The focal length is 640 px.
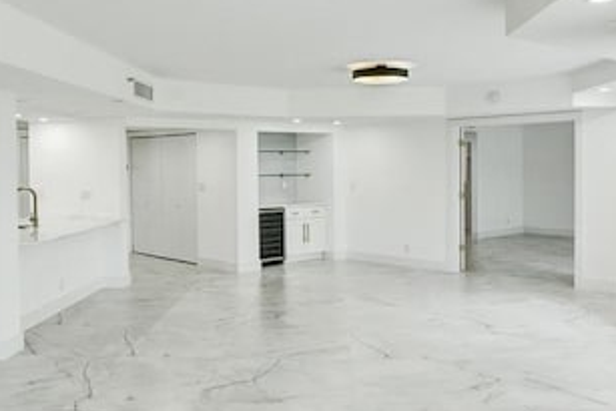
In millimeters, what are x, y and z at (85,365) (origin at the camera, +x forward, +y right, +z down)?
(4819, -1682, 1197)

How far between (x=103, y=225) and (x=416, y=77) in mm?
3942

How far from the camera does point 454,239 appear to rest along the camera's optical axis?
29.1 feet

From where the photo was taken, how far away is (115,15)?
395cm

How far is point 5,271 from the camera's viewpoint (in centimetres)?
495

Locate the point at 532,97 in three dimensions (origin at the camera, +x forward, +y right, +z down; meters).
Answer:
(7.26, 2.54, -1.25)

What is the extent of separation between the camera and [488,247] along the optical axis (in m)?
11.1

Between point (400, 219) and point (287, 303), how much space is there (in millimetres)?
2974

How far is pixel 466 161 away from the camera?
357 inches

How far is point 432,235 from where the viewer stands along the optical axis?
29.6ft

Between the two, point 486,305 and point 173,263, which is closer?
point 486,305

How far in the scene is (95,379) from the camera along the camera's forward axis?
4.52 m

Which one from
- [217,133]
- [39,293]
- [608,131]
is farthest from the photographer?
[217,133]

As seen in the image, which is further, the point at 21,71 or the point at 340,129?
the point at 340,129

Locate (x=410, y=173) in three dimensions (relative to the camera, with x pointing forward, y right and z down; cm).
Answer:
(923, 147, -48)

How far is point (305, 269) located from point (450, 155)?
8.41 ft

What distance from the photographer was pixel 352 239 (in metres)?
9.91

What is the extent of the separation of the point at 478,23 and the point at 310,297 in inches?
152

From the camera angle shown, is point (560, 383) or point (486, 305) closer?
point (560, 383)

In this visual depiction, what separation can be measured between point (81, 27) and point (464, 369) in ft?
12.1

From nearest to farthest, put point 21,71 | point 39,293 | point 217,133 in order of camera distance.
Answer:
point 21,71
point 39,293
point 217,133

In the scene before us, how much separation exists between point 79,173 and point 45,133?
80 centimetres

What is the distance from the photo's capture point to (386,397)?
4.21 metres
